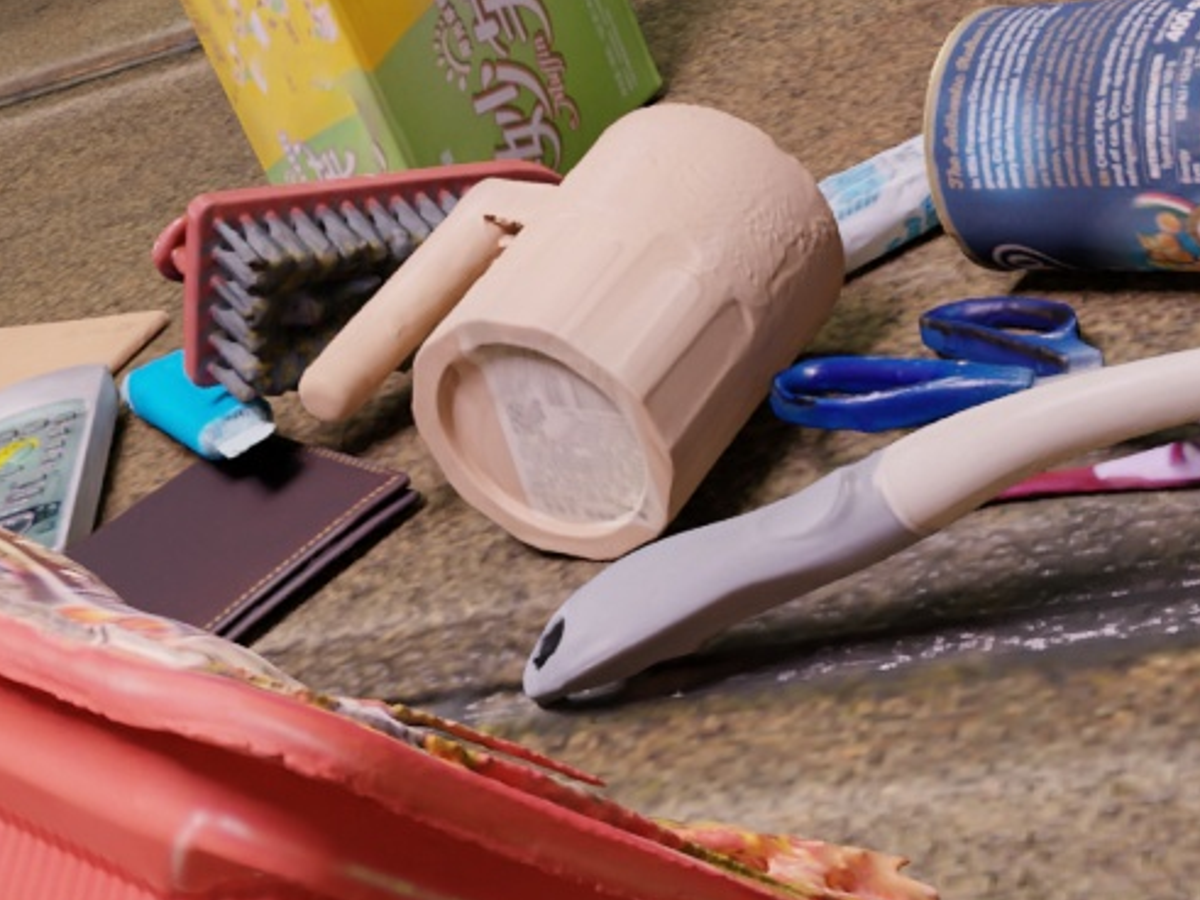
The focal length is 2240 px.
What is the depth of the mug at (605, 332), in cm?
62.0
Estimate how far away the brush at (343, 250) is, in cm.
71.8
